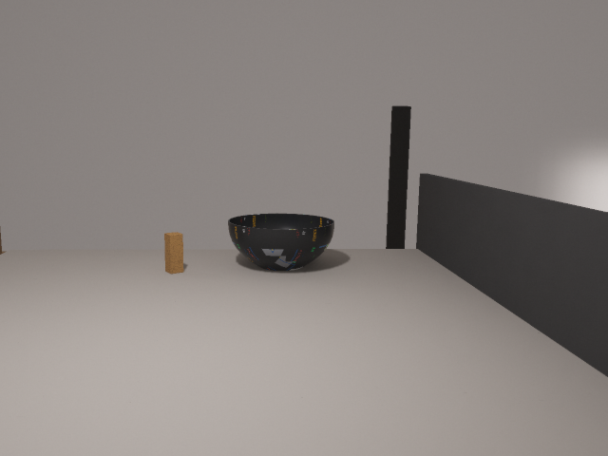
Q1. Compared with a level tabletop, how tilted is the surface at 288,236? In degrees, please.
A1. 85

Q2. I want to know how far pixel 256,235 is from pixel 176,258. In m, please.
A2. 0.173

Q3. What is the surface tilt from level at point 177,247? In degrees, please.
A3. 90

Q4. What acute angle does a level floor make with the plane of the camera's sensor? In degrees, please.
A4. 81

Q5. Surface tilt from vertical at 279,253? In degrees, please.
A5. 31

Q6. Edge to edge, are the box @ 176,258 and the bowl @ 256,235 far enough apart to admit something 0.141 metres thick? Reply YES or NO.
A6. NO

